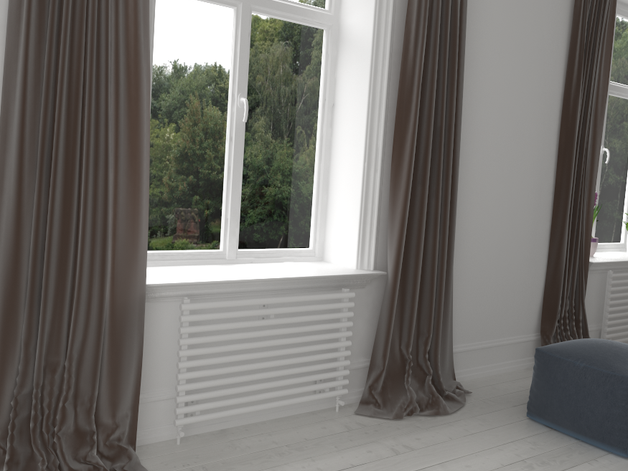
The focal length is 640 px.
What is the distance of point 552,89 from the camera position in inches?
155

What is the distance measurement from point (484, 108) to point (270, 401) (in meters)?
1.99

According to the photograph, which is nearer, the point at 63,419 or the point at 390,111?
the point at 63,419

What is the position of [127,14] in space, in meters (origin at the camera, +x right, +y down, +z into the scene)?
(-0.67, -0.80, 2.28)

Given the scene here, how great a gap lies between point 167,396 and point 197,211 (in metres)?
0.87

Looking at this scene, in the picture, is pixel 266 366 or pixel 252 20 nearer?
pixel 266 366

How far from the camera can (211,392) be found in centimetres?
267

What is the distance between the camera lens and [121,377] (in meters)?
2.37

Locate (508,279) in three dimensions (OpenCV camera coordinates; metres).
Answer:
(1.19, 0.27, 3.90)

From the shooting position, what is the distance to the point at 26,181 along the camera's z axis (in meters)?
2.15

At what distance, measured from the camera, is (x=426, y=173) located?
3159 millimetres

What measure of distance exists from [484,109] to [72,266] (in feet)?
7.87

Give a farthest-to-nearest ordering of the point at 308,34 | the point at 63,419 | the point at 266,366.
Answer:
1. the point at 308,34
2. the point at 266,366
3. the point at 63,419

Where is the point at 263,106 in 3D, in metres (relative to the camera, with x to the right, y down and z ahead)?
(-0.26, -0.65, 3.18)

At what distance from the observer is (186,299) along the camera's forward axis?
2.58 meters

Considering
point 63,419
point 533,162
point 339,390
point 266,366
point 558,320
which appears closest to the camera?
point 63,419

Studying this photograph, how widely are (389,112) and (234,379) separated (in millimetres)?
1503

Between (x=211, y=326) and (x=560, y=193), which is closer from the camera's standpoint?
(x=211, y=326)

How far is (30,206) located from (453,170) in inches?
81.4

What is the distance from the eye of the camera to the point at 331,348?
124 inches

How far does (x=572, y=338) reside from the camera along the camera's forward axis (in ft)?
13.5

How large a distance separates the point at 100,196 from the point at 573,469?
2.18 m

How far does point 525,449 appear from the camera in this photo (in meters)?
2.83
